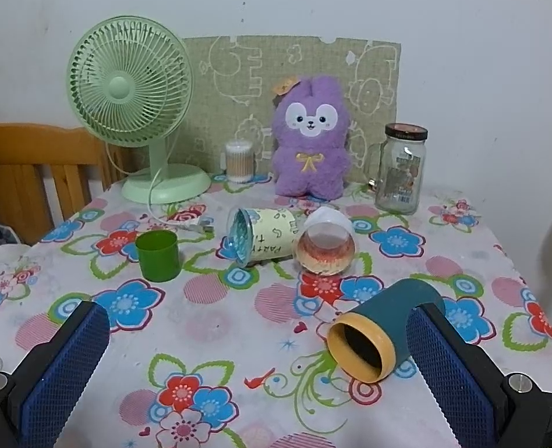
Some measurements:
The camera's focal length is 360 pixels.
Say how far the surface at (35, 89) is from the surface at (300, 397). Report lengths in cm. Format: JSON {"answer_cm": 90.4}
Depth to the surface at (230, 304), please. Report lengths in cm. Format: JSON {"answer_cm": 38.0}
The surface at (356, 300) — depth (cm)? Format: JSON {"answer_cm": 38.7}
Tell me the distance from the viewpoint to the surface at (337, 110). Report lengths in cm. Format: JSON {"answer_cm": 60.9}
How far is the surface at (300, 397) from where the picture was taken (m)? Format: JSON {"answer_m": 0.272}
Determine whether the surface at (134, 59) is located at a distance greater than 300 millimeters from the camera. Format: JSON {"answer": true}
